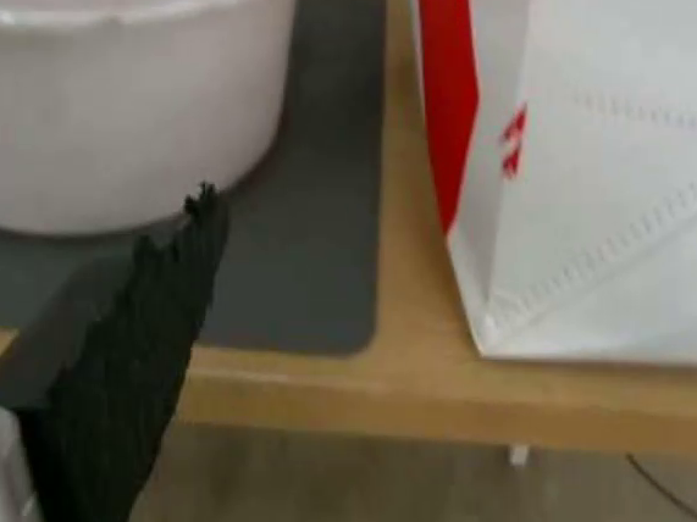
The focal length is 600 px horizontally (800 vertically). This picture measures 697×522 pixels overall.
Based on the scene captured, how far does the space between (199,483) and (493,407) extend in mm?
1026

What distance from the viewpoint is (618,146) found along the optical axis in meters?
0.207

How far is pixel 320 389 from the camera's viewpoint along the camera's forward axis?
0.835ft

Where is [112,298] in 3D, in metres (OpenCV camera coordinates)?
(-0.035, 0.004, 0.095)

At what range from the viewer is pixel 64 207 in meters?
0.282

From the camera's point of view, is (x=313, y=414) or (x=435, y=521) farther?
(x=435, y=521)

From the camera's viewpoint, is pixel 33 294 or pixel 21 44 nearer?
pixel 21 44

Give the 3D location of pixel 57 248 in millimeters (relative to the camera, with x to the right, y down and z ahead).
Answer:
(-139, -5, 307)

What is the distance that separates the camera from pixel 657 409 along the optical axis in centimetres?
24.6

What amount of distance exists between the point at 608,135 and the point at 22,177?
0.241 metres

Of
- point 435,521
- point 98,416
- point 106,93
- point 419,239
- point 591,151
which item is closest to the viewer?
point 98,416

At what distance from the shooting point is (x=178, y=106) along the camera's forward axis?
10.78 inches

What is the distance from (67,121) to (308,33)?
0.248 metres

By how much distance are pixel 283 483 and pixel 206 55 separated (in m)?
0.997

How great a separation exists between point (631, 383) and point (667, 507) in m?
1.111

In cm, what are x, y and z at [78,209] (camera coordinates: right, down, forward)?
(-12.0, -1.8, 28.3)

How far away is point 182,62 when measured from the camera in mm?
262

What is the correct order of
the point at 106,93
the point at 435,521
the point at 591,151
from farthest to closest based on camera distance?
the point at 435,521 → the point at 106,93 → the point at 591,151

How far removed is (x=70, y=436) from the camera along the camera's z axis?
8.3 cm

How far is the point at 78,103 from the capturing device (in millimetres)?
252

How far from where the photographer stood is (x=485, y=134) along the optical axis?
22.7 cm

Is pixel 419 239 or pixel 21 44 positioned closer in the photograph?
pixel 21 44

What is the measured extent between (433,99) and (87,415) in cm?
20.4
